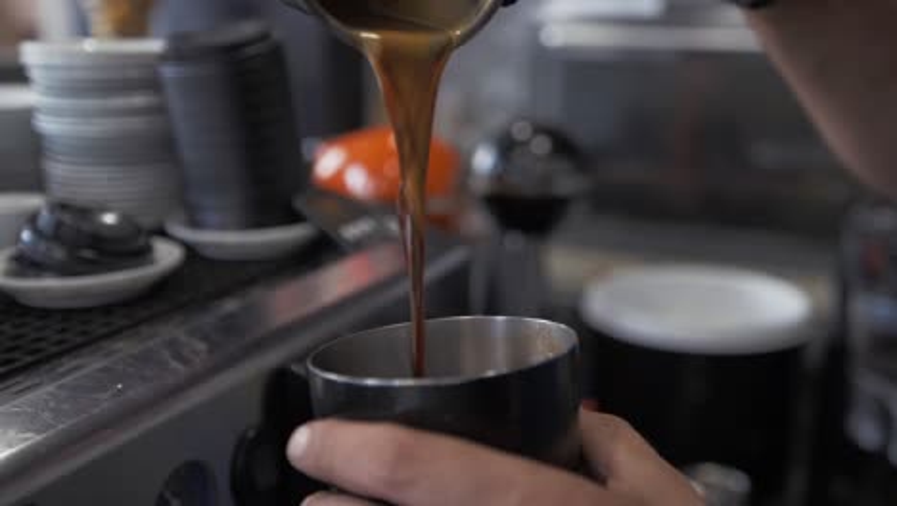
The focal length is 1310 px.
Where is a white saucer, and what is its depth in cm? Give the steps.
Pixel: (244, 240)
Endpoints: (165, 230), (311, 240)
Span in the image = √((311 − 165)² + (240 − 230)²) = 146 px
Physical span ≈ 12.5 cm
Depth = focal length × physical span ÷ span in the image = 1310 × 12.5 ÷ 146 = 112.2 cm
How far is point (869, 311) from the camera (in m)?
1.599
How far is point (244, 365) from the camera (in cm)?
91.7
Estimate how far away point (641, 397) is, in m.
1.571
